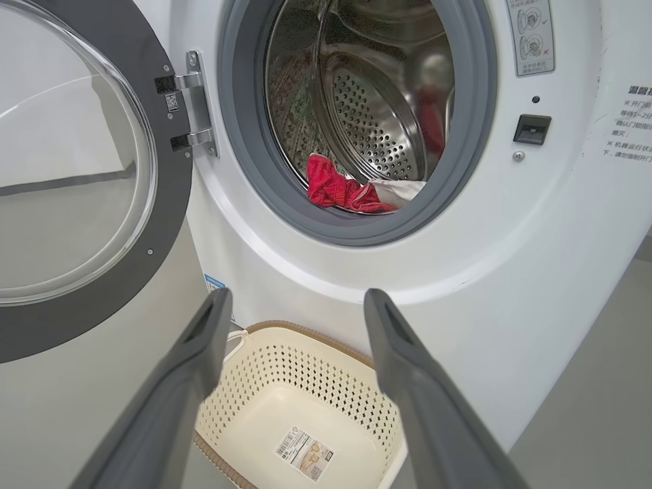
Question: Give me the range from the camera to the basket at <294, 367>.
[A] 413.4 centimetres
[B] 113.5 centimetres
[C] 216.6 centimetres
[D] 59.5 centimetres
Answer: D

Question: Give me the range from the camera to the point at <331, 221>.
[A] 29.1 centimetres
[B] 48.3 centimetres
Answer: B

Question: Give me the range from the camera to the point at <314, 106>.
[A] 79.1 centimetres
[B] 19.3 centimetres
[C] 160.1 centimetres
[D] 39.1 centimetres
Answer: A

Question: Give me the range from the camera to the point at <246, 354>.
[A] 55.6 centimetres
[B] 27.3 centimetres
[C] 113.2 centimetres
[D] 230.5 centimetres
Answer: A

